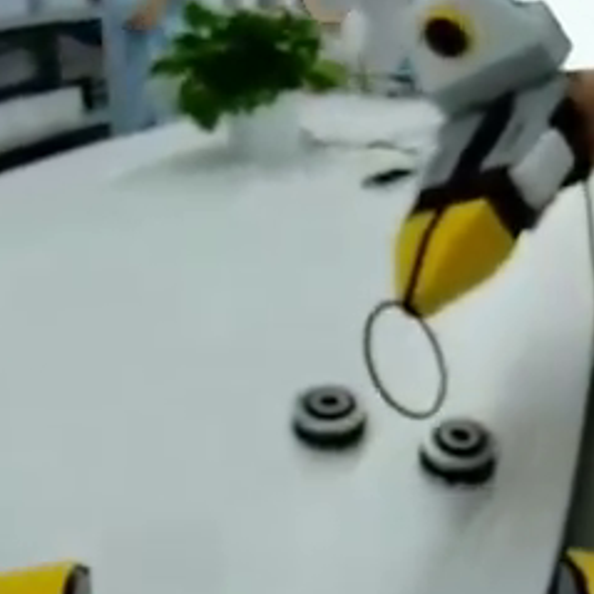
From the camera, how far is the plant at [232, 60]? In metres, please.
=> Its depth is about 0.811 metres.
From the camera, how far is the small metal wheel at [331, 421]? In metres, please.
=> Its depth is about 0.286 metres.
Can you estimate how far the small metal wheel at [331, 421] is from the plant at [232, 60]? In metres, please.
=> Roughly 0.738 metres in a straight line.
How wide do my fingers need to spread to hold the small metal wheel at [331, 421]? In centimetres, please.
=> That'd be about 4.0 centimetres.
